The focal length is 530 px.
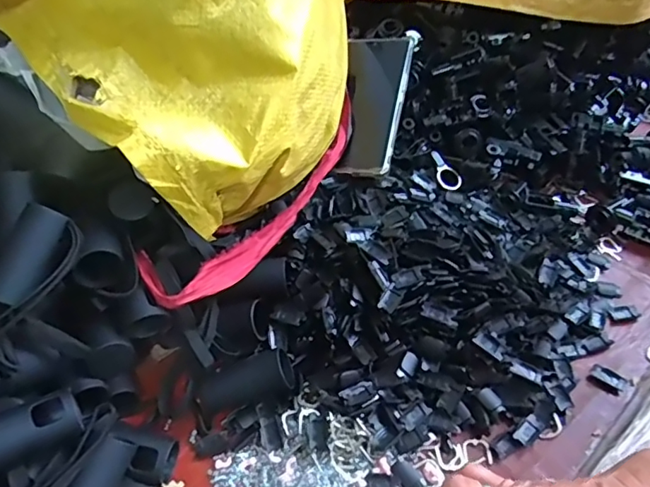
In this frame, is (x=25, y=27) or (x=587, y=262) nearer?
(x=25, y=27)

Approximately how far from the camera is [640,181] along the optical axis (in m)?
0.497

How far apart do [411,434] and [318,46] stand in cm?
28.0

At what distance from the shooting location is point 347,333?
0.397m

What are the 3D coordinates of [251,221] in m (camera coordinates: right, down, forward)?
(-0.064, -0.019, 0.458)

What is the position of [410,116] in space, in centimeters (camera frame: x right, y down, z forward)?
(8.4, -12.5, 52.0)

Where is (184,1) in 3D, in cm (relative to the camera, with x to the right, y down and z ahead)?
(-8.1, -14.0, 30.5)

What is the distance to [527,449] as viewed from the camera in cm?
36.6

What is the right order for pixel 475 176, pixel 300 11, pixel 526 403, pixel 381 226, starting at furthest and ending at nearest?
pixel 475 176, pixel 381 226, pixel 526 403, pixel 300 11

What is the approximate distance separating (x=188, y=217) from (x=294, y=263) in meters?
0.100

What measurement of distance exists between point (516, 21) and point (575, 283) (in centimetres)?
27.2

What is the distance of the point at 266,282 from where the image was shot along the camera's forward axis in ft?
1.313

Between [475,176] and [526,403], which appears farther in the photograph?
[475,176]

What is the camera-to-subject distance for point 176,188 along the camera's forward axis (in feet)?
1.085

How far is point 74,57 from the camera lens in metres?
0.323

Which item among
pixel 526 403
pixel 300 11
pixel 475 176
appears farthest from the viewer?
pixel 475 176

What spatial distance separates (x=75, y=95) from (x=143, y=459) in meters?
0.234

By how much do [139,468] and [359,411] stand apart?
149mm

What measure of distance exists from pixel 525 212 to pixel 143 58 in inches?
13.57

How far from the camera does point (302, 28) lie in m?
0.338

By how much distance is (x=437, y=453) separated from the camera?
363 mm

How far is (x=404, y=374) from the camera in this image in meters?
0.385

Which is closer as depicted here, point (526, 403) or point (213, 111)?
point (213, 111)
